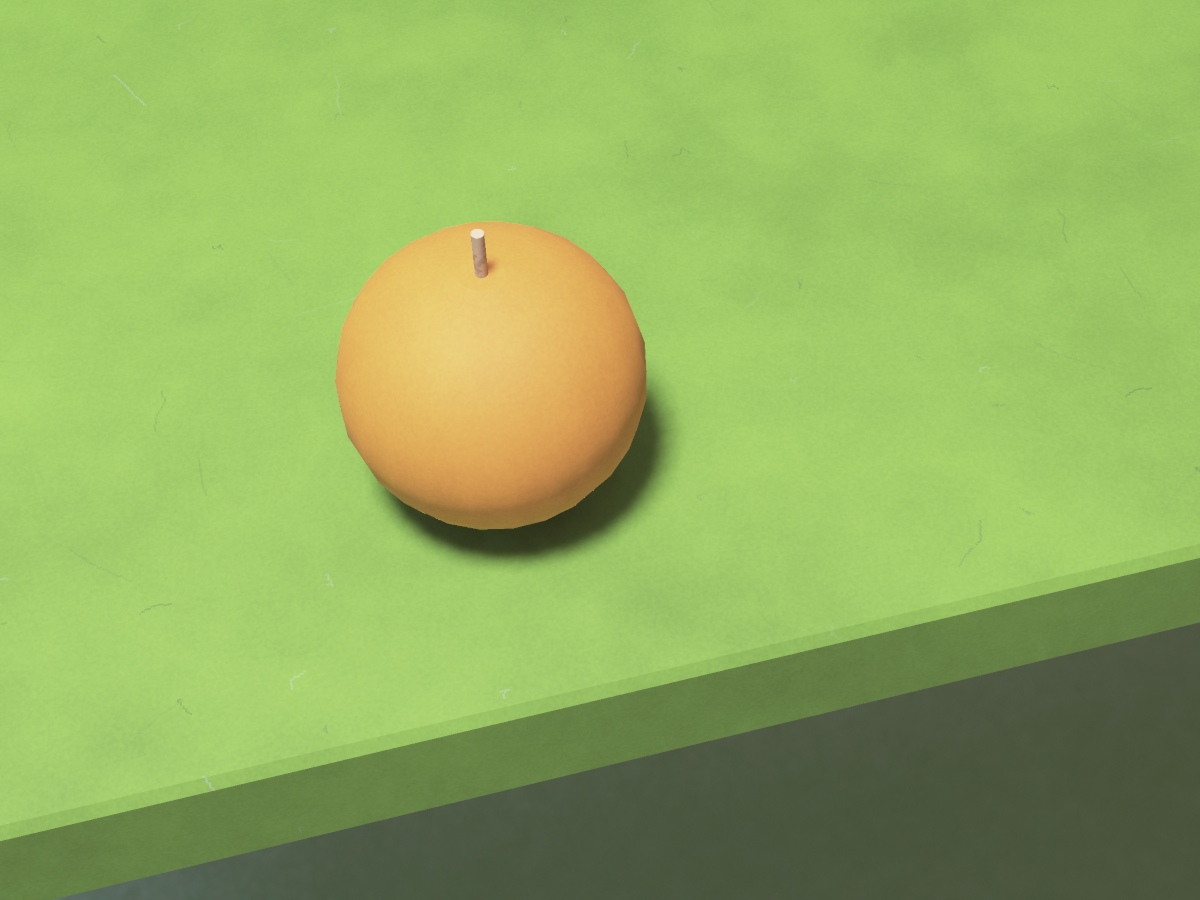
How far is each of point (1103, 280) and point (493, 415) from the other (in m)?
0.160

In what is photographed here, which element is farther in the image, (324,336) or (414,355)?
(324,336)

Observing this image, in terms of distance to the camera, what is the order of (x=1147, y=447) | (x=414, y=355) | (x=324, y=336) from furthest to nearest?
1. (x=324, y=336)
2. (x=1147, y=447)
3. (x=414, y=355)

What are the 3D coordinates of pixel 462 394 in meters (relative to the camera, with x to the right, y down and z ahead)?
(-0.025, -0.010, 0.316)

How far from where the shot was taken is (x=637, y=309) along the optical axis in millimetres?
395

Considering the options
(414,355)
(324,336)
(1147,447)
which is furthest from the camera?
(324,336)

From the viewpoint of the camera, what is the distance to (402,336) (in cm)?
32.0

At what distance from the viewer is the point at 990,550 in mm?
350

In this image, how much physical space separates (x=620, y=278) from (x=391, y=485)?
0.093m

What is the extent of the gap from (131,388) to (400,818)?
0.665m

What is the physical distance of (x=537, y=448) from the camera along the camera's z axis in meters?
0.320

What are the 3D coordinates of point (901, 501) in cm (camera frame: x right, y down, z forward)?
(6.2, 1.1, 35.9)

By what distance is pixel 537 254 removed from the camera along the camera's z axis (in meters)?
0.329

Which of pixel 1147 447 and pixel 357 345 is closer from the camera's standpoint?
pixel 357 345

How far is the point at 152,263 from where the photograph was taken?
0.408 m

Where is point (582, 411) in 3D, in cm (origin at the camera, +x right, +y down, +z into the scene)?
(-0.3, -0.7, 32.2)

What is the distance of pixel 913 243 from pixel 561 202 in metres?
0.084

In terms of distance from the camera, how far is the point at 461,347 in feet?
1.038

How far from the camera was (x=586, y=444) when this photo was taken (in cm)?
32.6

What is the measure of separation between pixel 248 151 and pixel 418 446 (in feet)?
0.470

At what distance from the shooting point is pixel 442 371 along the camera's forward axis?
316 millimetres

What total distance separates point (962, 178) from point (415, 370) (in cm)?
16.6
